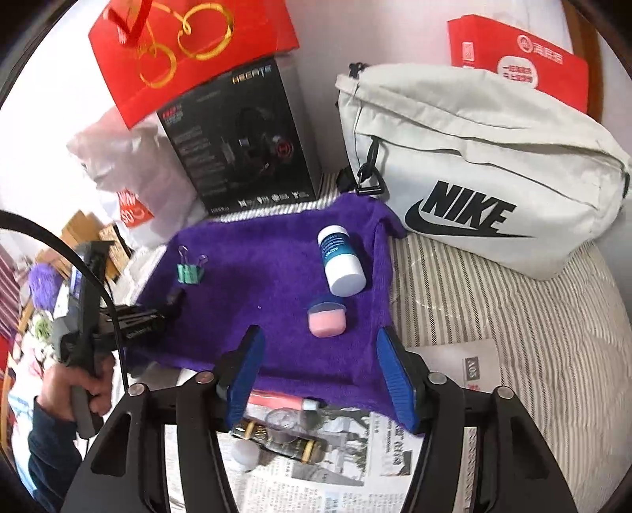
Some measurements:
Operator: As seen in the photo, which lies farther from the camera: the white Nike bag at pixel <474, 189> or the newspaper at pixel <316, 474>?
Robot: The white Nike bag is deeper.
Operator: distance from camera to the pink jar at pixel <327, 321> (centimeters)? A rough figure will do.
Robot: The pink jar at pixel <327, 321> sits about 21 centimetres away.
Operator: What is the depth value of the pink tube at pixel <276, 399> (centimeters)? A rough figure will do.
Robot: That's 18 centimetres.
Operator: Tell me how far it is between the spot at <462, 276> and the newspaper at pixel <316, 474>. Use centimeters. A rough figure will do.
Robot: Close to 24 centimetres.
Operator: Camera-to-spot at <454, 175> range (centimeters)? A rough figure will do.
Robot: Approximately 19 centimetres.
